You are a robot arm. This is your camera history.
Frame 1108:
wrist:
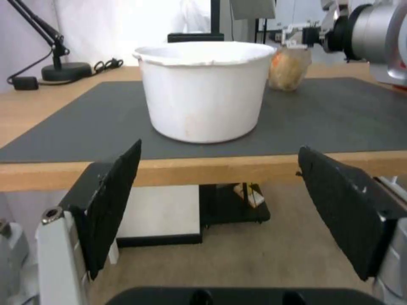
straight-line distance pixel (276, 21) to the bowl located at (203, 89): 286.6cm
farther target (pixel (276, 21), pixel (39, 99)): pixel (276, 21)
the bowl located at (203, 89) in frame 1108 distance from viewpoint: 27.1cm
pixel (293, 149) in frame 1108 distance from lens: 30.9cm
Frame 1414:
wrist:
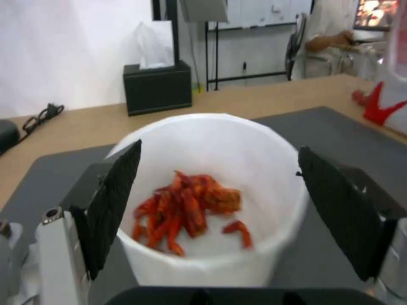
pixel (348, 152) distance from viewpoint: 44.6cm
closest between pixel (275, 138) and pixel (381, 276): pixel (381, 276)
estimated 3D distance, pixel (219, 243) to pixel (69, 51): 65.0cm
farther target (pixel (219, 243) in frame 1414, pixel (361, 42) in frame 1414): pixel (361, 42) in frame 1414
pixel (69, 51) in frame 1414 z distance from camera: 62.9cm
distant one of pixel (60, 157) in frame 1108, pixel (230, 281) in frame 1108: pixel (230, 281) in frame 1108
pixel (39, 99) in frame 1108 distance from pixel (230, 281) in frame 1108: 96.3cm
